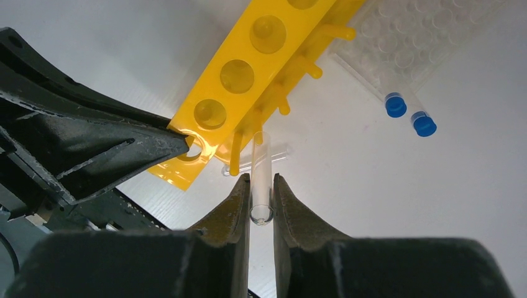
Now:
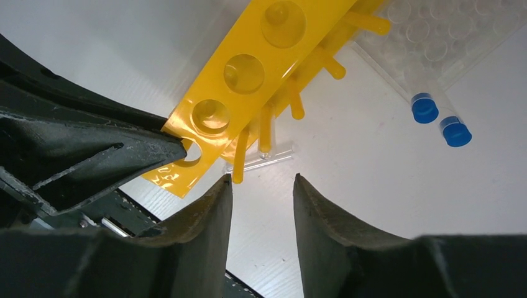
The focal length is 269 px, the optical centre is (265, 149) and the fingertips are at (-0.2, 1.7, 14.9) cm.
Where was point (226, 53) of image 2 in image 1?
[221, 59]
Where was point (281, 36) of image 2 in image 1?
[267, 45]
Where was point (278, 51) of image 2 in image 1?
[264, 56]
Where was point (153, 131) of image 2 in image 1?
[160, 128]
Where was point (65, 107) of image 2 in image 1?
[86, 107]
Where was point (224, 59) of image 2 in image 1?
[219, 64]
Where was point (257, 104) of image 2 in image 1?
[249, 102]
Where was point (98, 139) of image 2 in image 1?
[113, 135]
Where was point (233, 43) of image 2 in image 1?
[227, 51]
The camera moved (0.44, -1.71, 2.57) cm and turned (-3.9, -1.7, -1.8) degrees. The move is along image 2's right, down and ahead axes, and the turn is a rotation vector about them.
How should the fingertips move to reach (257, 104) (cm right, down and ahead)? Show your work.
In image 1: (249, 102)
Lens distortion: small
Corrected for the turn = (249, 102) rotated by (3.9, 1.7, 1.8) degrees = (259, 83)
Parallax in y = 83 - 104 = -21 px
Pixels from centre = 83 - 149 = -66 px
Depth = (focal length · move down - pixels from centre · move ahead) / parallax = (269 · (-1.71) - (-66) · 2.57) / (-21) = (-459.99 - (-169.62)) / (-21) = -290.37 / (-21) = 13.8 cm
Right of the camera = (x - centre x) · depth / focal length = (257 - 265) · 13.8 / 269 = -0.4 cm
Down from the camera = (y - centre y) · depth / focal length = (104 - 149) · 13.8 / 269 = -2.3 cm
From the fingertips = (right, down, depth) - fingertips = (-0.4, -2.3, 13.8) - (-0.2, 1.7, 14.9) = (-0.2, -4.0, -1.1) cm
Between the fingers? no
